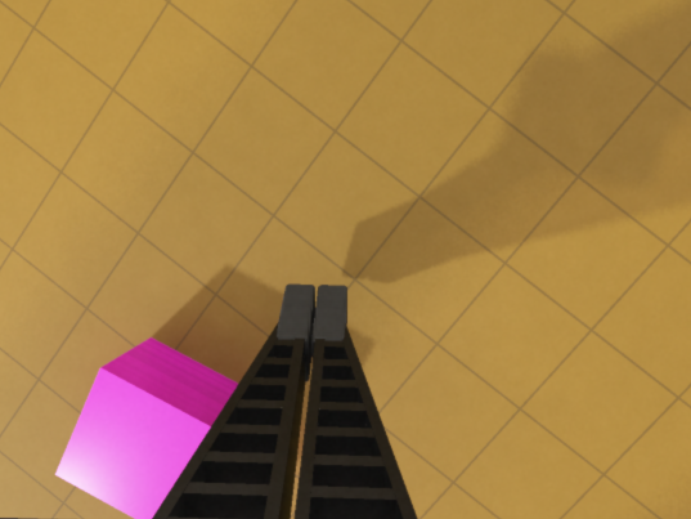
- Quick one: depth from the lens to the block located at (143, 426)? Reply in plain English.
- The z-distance from the camera to the block located at (143, 426) is 17.3 centimetres.
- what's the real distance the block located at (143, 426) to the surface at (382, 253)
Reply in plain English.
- The distance separating the block located at (143, 426) and the surface at (382, 253) is roughly 8.3 centimetres.
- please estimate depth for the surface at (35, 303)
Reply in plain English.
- The distance from the camera to the surface at (35, 303) is 20.7 centimetres.
